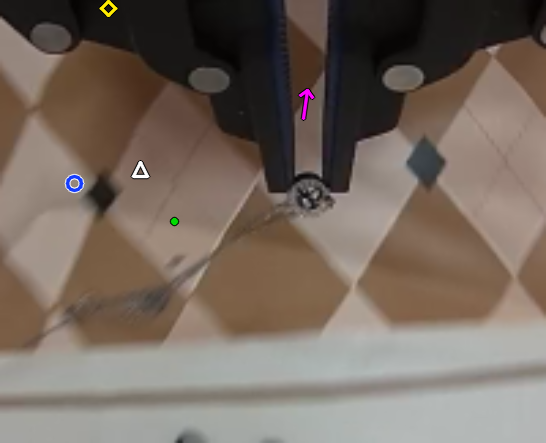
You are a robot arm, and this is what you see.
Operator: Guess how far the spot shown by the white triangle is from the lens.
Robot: 7.4 inches
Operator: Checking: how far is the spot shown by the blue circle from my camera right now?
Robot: 7.5 inches
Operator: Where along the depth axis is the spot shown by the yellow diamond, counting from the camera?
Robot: 2.8 inches
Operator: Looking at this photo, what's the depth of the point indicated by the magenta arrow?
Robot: 7.1 inches
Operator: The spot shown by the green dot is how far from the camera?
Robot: 7.4 inches
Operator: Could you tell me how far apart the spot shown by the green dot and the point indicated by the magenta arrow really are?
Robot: 2.7 inches
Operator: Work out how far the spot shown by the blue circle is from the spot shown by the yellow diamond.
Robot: 5.2 inches
